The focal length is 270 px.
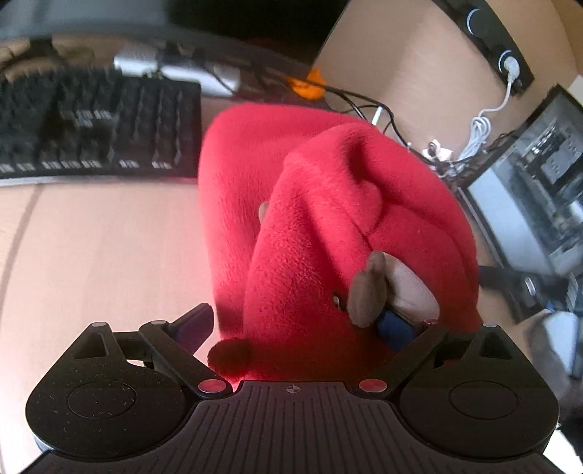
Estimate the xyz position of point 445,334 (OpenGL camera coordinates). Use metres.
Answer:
(0.055, -0.033, -0.083)

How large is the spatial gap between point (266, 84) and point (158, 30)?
0.20m

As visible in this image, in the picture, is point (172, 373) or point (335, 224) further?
point (335, 224)

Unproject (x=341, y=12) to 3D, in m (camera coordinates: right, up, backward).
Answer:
(0.050, 0.225, -0.197)

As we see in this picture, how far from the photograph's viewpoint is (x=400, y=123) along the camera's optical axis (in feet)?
1.55

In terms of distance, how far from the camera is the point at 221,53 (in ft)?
0.71

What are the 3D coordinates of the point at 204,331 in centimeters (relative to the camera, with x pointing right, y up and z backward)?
(-4.1, -4.3, -12.2)

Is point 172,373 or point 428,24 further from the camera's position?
point 428,24

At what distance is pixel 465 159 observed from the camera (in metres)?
0.53

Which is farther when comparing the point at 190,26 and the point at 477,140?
the point at 477,140

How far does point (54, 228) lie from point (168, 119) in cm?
12.8

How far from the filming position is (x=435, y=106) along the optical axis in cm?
44.1

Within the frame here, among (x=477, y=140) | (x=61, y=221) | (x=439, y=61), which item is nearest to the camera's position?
(x=61, y=221)

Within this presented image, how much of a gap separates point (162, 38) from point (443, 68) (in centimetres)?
45.4

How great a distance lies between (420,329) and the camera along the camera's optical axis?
3.76 inches

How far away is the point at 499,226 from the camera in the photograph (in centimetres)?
45.8

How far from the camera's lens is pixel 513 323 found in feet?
1.30

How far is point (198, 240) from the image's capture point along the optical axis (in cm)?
19.4

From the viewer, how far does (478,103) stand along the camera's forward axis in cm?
43.1

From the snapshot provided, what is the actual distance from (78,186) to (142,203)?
0.06 metres

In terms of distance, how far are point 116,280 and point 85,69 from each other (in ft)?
0.68

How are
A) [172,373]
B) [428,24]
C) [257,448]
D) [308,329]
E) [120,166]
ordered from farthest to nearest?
[428,24]
[120,166]
[308,329]
[172,373]
[257,448]

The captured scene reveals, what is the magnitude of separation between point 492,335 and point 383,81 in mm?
450
